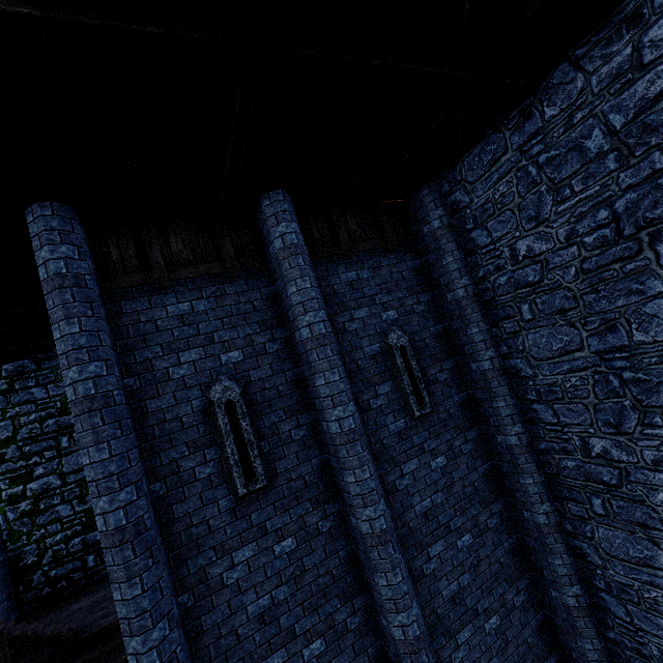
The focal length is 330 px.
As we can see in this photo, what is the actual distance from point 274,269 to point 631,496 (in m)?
6.64

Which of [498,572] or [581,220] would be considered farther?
[498,572]

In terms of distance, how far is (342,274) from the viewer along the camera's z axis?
254 inches

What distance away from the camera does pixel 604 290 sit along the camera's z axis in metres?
4.75

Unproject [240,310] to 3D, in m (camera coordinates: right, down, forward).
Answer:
(-1.51, -0.35, 5.54)

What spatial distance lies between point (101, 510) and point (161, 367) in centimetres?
189

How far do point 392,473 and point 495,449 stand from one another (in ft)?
7.80

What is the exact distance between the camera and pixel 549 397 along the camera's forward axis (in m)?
5.84

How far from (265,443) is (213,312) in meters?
2.26

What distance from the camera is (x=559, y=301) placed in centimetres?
532

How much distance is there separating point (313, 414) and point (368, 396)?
1.13m

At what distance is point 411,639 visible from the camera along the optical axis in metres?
4.65

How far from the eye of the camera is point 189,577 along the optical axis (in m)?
4.49

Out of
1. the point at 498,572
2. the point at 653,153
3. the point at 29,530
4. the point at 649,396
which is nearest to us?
the point at 653,153

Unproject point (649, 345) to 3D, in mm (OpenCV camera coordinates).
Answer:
(4262, 188, 4449)

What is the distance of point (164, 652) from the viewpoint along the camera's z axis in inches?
142

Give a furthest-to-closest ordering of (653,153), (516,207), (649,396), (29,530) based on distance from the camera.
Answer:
(29,530)
(516,207)
(649,396)
(653,153)

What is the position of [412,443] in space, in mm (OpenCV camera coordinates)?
(1535, 2122, 6258)

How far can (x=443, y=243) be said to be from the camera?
6.72 meters

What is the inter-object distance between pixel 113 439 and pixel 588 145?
7150mm

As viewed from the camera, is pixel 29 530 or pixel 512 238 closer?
pixel 512 238

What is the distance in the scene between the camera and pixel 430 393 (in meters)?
6.66
